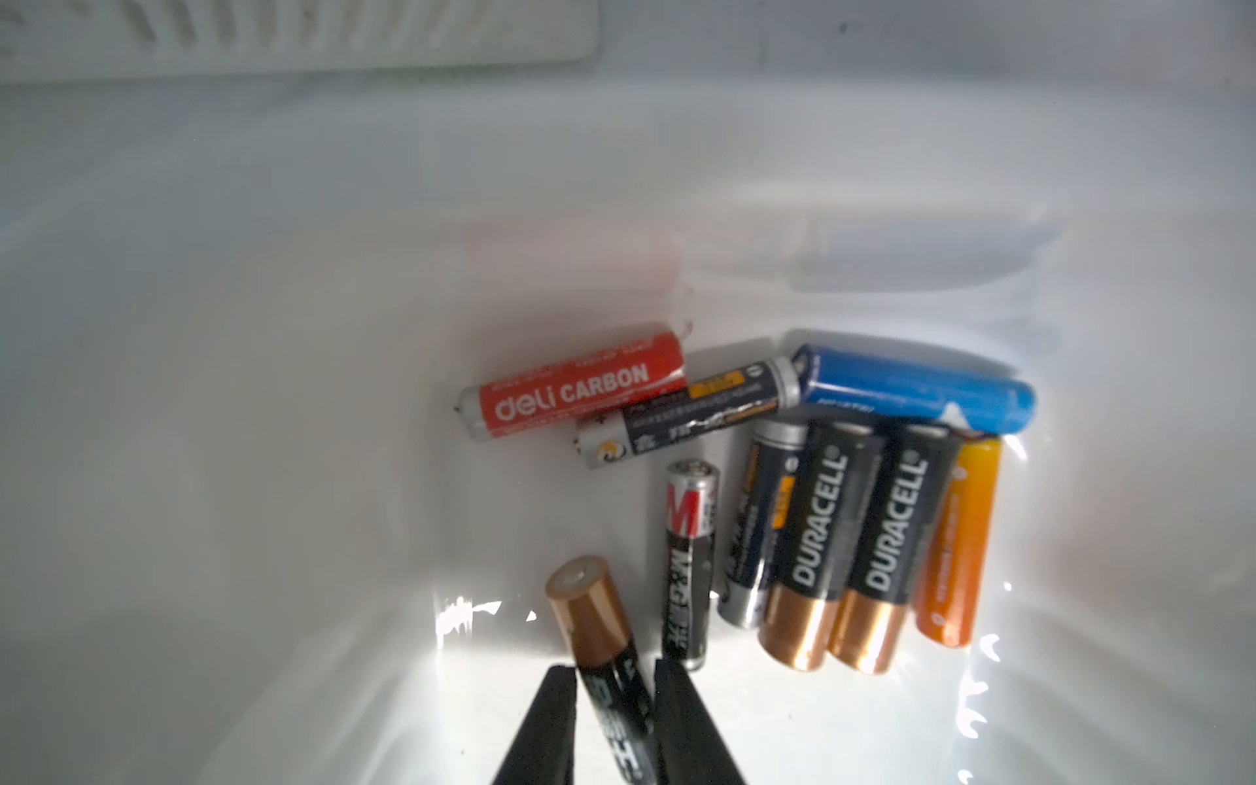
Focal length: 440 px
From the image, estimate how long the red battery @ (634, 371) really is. 4.3 cm
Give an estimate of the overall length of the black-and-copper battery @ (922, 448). 4.9 cm
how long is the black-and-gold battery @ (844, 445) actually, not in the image 4.9 cm
